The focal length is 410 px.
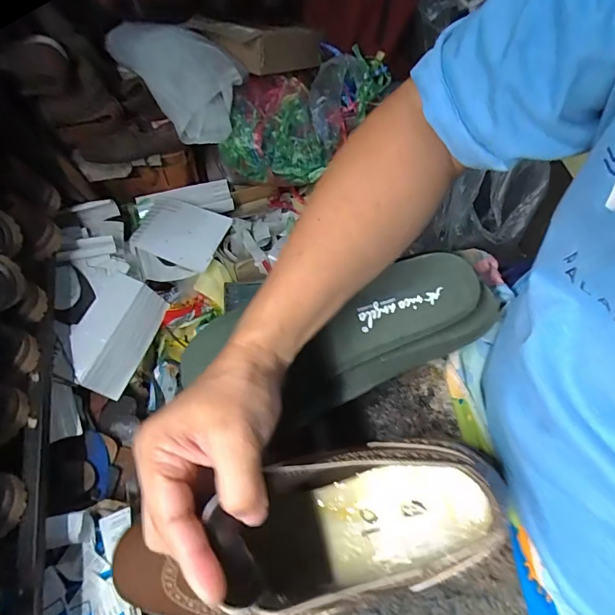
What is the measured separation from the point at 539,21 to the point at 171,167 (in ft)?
2.593

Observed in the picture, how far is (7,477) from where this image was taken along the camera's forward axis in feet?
1.809

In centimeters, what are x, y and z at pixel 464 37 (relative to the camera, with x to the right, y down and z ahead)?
(9.6, -16.6, 25.2)

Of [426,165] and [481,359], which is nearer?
[426,165]

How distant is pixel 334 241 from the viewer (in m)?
0.278

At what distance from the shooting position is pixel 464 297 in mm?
339

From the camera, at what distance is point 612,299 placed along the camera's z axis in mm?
222

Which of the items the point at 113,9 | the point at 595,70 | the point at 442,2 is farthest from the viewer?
the point at 442,2

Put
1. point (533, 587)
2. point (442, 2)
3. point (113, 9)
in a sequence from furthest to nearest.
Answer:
point (442, 2)
point (113, 9)
point (533, 587)

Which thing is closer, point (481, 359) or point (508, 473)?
point (508, 473)

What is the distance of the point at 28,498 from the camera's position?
54.9 centimetres

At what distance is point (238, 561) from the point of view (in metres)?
0.226

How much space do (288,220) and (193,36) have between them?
367 millimetres

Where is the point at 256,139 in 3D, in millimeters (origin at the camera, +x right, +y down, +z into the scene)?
(-102, -338, 824)

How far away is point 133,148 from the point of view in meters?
0.822

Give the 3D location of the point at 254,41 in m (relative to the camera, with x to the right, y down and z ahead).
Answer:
(-0.093, -0.468, 0.722)

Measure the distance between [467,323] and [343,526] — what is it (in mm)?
184

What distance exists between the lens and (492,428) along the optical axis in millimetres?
323

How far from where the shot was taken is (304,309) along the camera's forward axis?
0.283 m

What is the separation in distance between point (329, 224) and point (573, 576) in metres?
0.274

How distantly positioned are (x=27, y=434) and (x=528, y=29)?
2.353ft

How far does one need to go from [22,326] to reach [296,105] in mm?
644

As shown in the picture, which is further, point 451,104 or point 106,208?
point 106,208
